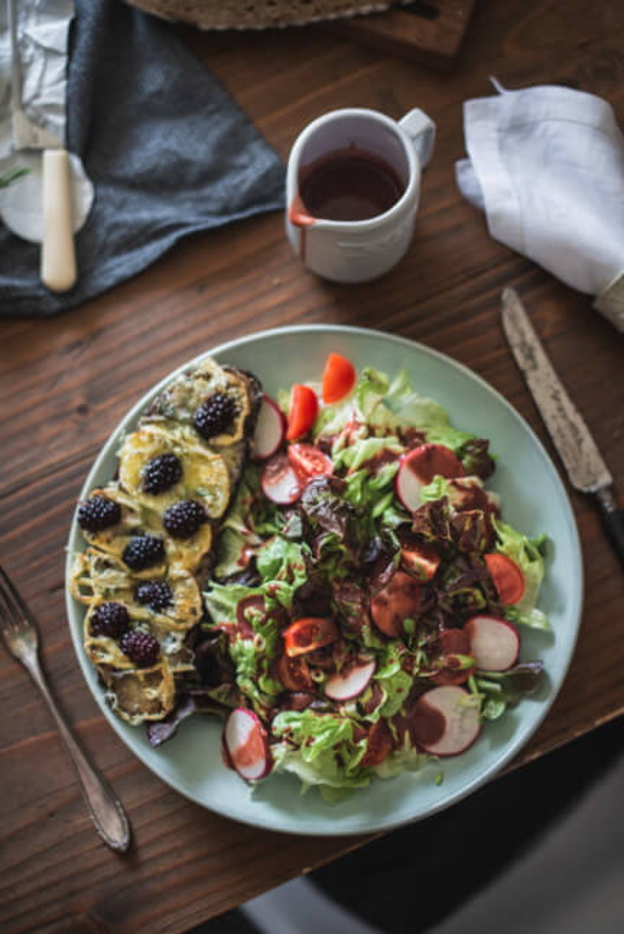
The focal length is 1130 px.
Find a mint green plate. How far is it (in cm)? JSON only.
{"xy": [522, 507], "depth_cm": 61.9}
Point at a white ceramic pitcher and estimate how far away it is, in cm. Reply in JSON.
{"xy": [371, 233], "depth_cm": 58.9}
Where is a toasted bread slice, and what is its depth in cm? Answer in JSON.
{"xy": [149, 518], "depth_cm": 59.9}
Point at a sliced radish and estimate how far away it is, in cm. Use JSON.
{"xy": [445, 721], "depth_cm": 58.7}
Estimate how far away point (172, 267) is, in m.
0.675
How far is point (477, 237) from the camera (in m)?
0.671
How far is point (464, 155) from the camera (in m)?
0.675
